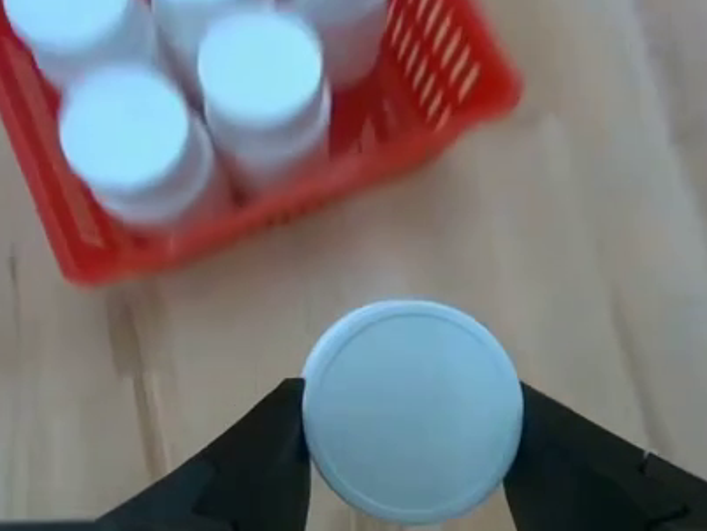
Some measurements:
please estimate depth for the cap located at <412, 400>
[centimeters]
roughly 9.1cm
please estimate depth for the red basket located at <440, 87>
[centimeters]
roughly 22.0cm
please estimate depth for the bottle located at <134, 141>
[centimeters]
roughly 16.1cm
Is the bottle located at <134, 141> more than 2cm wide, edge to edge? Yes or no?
yes
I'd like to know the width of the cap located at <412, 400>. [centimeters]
roughly 3.5cm
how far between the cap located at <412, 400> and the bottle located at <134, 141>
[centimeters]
roughly 11.8cm
